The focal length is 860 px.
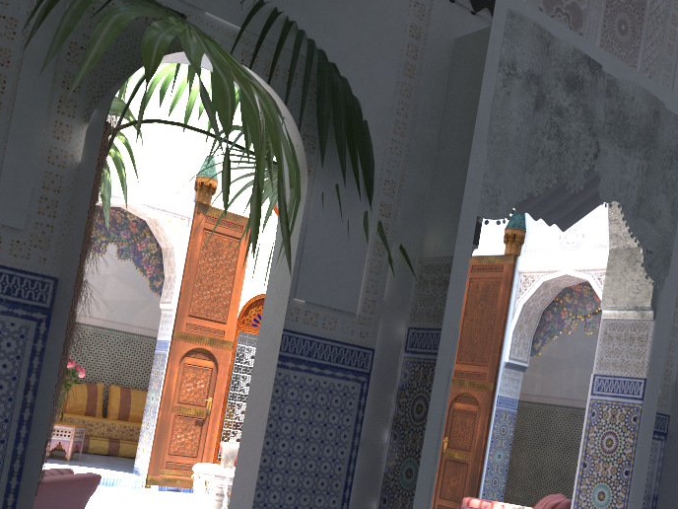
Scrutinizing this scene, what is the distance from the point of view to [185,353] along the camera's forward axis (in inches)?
298

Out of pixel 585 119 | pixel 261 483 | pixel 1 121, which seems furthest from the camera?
pixel 585 119

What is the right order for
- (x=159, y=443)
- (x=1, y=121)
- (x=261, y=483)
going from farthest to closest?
1. (x=159, y=443)
2. (x=261, y=483)
3. (x=1, y=121)

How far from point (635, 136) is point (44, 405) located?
244 cm

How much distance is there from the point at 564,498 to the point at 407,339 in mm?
2085

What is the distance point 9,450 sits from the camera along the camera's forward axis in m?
2.35

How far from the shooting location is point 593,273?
6820mm

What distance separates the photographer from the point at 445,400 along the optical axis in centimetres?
286

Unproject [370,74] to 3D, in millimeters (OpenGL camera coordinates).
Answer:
(111, 614, -3098)

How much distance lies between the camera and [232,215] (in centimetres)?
789

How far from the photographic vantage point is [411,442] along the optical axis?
298 centimetres

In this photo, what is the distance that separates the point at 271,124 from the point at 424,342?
1.09m

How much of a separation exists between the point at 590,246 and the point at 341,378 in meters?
4.44

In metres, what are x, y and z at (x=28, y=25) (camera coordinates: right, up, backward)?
(-0.83, 0.60, -2.47)

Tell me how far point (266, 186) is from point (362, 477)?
1.29 metres

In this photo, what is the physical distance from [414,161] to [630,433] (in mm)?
1457

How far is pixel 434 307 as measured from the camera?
3060mm

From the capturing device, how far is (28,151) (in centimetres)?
243

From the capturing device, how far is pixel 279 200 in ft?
7.51

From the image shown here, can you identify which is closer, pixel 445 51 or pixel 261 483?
pixel 261 483

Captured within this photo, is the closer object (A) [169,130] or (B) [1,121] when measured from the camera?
(B) [1,121]

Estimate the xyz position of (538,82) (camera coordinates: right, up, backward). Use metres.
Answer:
(0.72, 0.61, -3.16)

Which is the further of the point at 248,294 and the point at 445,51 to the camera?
the point at 248,294
